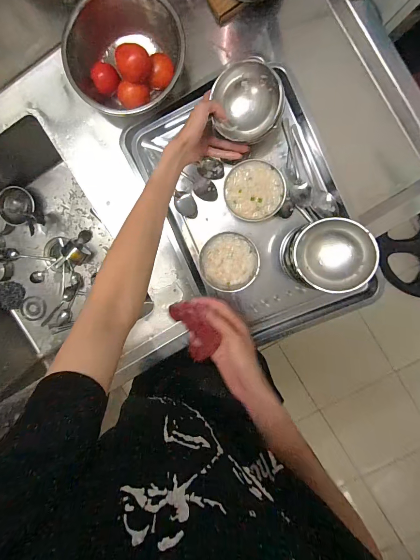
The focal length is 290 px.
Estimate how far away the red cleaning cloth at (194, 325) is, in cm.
45.8
